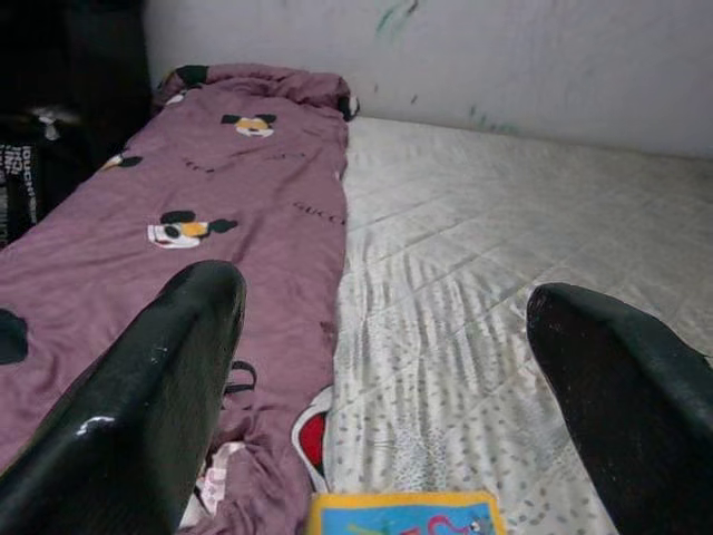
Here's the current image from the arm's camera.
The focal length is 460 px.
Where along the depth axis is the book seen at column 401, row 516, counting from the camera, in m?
~0.407 metres
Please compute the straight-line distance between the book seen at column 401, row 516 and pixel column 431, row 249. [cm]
~47.6 centimetres
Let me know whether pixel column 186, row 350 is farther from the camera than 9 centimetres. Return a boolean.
false
